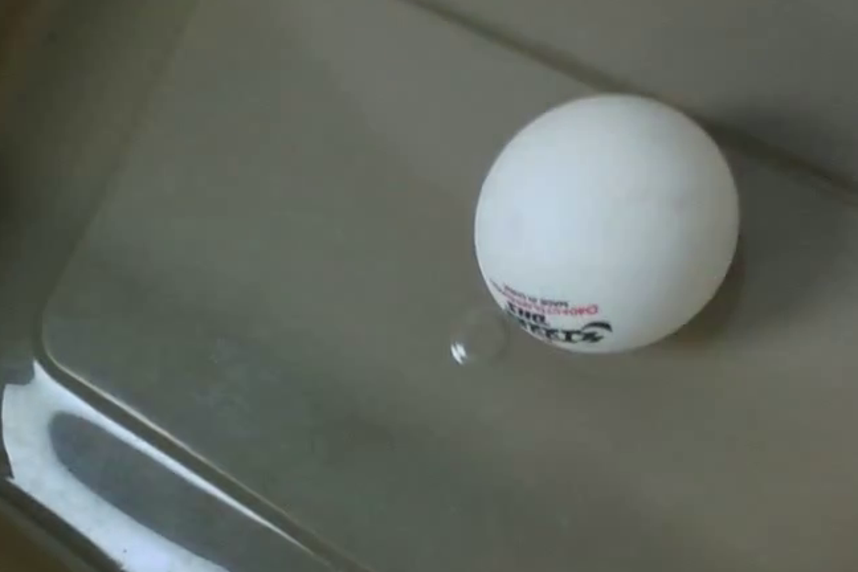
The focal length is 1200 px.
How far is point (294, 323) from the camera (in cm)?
22.5
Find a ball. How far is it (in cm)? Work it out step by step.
Location: (609, 209)
Opposite edges: (474, 223), (738, 223)
Span in pixels = 738 - 474 = 264 px
True span: about 3.7 cm
Distance = focal length * true span / span in pixels = 1200 * 3.7 / 264 = 16.8 cm
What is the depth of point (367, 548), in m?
0.218
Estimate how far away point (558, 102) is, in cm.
20.9
